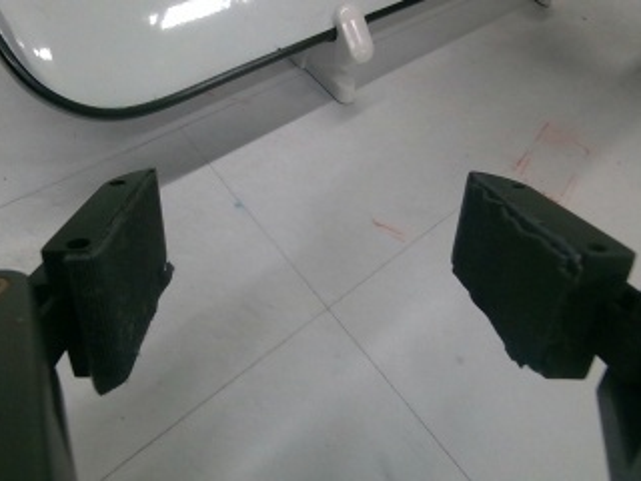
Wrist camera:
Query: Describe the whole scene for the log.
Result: Two black gripper jaws are open over a white surface with thin crossing lines and a few red and blue marks. Behind them, a glossy panel with a dark rim is held by a small white support. Nothing is between the jaws.
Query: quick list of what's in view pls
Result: two black gripper jaws, glossy dark-rimmed panel, white support, marked white surface
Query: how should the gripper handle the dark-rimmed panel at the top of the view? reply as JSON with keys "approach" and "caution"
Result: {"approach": "move in slowly and close the jaws gently on the rim, away from the white support", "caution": "the surface is glossy and may be slippery or breakable, so keep the force low"}
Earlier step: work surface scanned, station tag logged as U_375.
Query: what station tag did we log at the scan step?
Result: The station tag logged was U_375.
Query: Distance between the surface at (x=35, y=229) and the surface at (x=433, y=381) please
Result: 5.6 inches
